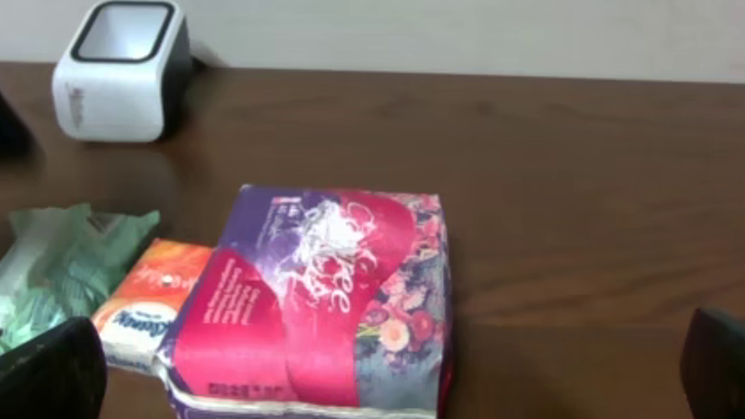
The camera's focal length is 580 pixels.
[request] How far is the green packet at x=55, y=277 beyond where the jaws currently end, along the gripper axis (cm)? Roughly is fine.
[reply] 16 centimetres
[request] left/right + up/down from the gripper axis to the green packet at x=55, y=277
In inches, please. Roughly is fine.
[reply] 6 inches to the left / 4 inches down
